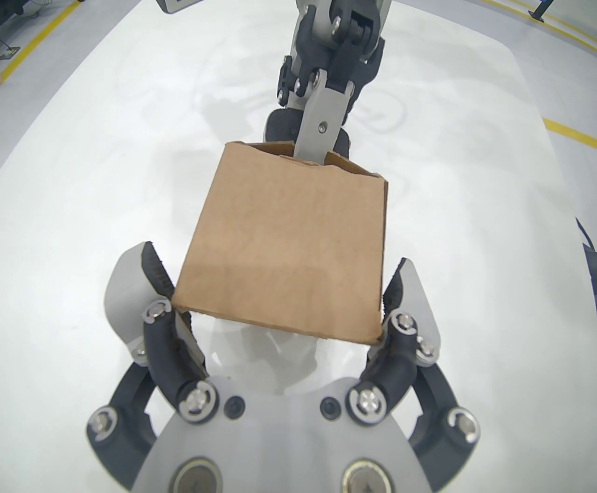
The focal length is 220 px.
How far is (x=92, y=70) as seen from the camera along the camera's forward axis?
0.744 ft

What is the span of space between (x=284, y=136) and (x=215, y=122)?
11.7cm

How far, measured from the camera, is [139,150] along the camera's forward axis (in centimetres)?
19.7

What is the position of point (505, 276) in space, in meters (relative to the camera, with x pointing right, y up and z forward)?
(0.199, -0.024, 0.191)

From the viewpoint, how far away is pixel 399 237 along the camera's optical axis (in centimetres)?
19.3

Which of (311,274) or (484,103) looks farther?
(484,103)

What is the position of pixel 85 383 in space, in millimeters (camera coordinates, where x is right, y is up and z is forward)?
(-129, -86, 134)

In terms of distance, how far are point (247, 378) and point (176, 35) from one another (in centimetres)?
38.1

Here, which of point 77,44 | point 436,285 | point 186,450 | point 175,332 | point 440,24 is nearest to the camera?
point 186,450

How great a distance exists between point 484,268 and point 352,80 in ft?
0.64

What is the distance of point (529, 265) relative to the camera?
7.81 inches

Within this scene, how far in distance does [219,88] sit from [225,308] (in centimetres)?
24.8

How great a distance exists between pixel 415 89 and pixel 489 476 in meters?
0.38

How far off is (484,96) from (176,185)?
1.319 feet

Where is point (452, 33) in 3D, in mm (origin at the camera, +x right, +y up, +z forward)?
(270, 350, 324)

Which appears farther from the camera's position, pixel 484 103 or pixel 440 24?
pixel 440 24

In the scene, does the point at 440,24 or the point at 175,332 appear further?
the point at 440,24

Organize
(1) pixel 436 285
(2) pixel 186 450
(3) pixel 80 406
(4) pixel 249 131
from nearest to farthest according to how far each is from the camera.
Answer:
(2) pixel 186 450 → (3) pixel 80 406 → (1) pixel 436 285 → (4) pixel 249 131

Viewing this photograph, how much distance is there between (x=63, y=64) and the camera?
0.23 meters

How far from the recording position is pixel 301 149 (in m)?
0.13

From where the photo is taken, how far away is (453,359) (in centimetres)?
16.3

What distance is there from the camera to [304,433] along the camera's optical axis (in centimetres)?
5.2

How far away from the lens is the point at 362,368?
155 millimetres
